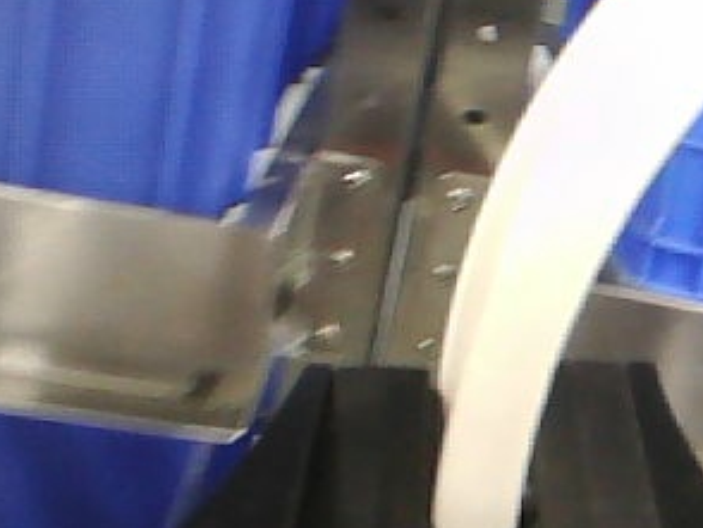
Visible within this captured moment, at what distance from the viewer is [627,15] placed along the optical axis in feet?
0.306

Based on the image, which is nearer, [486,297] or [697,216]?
[486,297]

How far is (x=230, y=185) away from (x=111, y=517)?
0.608m

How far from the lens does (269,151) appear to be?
0.613 meters

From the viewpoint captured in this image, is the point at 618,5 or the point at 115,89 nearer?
the point at 618,5

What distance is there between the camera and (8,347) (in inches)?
22.32

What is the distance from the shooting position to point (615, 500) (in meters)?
0.093

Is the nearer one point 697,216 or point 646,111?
point 646,111

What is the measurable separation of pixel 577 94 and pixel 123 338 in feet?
1.618

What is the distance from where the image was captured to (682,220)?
1.972ft

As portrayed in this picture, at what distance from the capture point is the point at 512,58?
0.580 metres

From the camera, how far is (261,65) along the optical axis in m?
0.561

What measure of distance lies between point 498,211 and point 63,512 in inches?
41.99

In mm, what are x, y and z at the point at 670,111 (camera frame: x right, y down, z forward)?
(25, -12, 91)

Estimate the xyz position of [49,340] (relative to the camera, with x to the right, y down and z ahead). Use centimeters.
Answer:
(-13.8, 3.3, 56.9)

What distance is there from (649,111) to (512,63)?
19.67 inches

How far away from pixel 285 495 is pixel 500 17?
503 millimetres

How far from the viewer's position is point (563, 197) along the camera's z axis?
96mm

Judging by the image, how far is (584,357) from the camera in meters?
0.586

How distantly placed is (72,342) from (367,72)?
18.5cm

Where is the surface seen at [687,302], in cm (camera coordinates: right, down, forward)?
(16.8, 2.0, 58.9)
